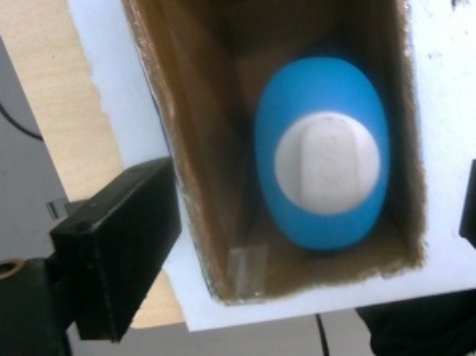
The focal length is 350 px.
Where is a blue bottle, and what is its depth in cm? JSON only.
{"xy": [323, 160], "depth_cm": 10.2}
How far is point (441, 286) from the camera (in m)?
0.325
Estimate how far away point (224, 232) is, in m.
0.174
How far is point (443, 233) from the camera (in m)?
0.313
